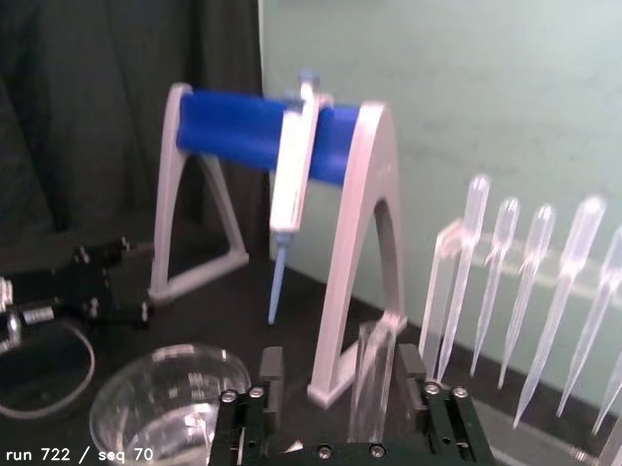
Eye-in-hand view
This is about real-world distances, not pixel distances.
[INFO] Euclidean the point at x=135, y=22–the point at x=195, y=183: 348 millimetres
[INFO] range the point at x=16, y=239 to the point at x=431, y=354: 740 millimetres
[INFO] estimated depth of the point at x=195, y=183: 943 millimetres
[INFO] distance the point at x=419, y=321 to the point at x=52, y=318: 740 millimetres
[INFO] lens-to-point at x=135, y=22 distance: 730 millimetres
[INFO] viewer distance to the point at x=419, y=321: 906 millimetres
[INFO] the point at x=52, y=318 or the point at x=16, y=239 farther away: the point at x=16, y=239
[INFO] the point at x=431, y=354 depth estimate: 354 millimetres
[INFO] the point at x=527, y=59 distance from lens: 581 millimetres
